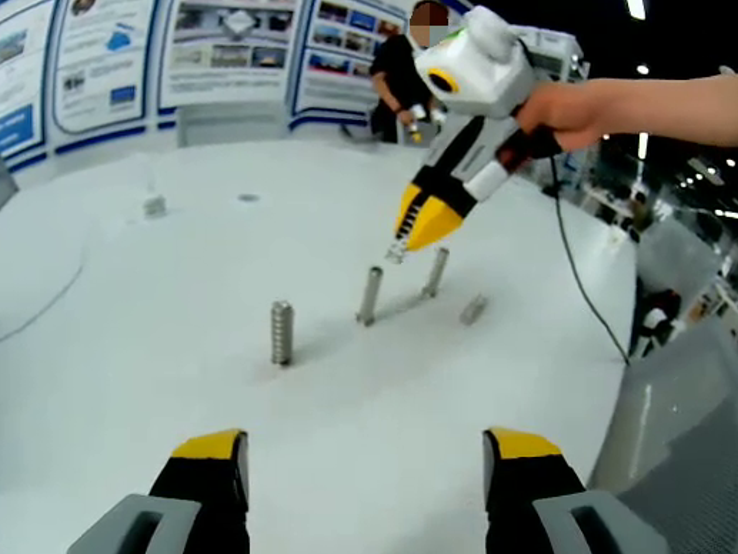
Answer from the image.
Input: At which pixel can you see a loose spring, and how far away, in inches?
Output: 473,309, 12 inches
Input: Which one is deeper in the image, point 585,423 or point 142,450? Tell me briefly.
Output: Seen from the camera, of point 142,450 and point 585,423 the further one is point 585,423.
